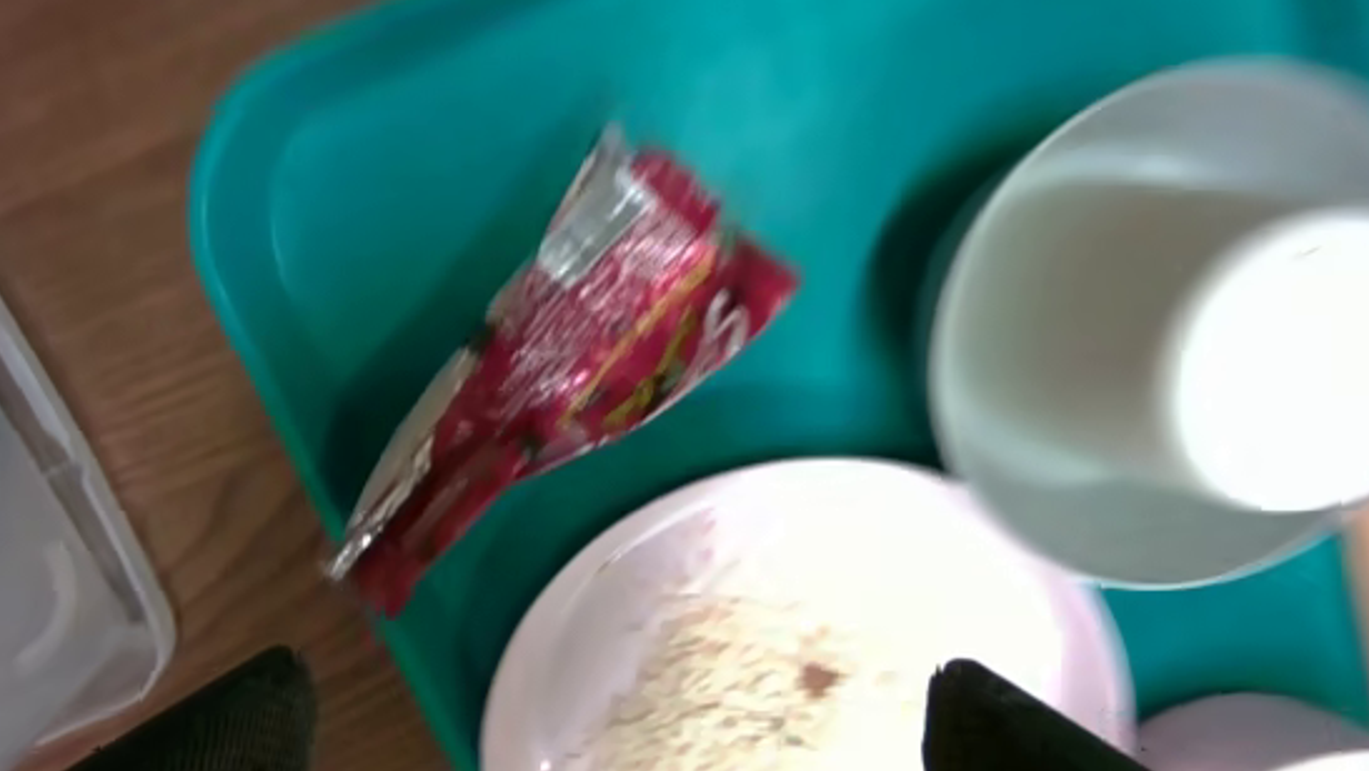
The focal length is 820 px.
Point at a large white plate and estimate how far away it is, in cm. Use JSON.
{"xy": [824, 574], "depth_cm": 23.2}
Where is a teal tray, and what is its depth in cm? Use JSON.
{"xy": [824, 76], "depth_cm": 21.4}
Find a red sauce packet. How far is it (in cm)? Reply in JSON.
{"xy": [569, 349], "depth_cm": 20.5}
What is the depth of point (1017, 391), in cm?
18.5
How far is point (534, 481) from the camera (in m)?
0.24
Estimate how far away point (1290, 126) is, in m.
0.18
